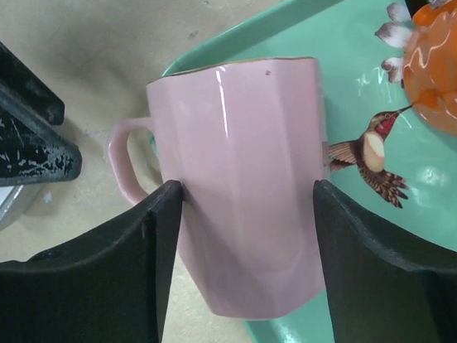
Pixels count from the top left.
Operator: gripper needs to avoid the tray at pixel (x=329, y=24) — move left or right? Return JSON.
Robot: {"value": "left"}
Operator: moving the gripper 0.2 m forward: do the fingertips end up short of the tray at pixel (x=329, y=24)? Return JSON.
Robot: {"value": false}
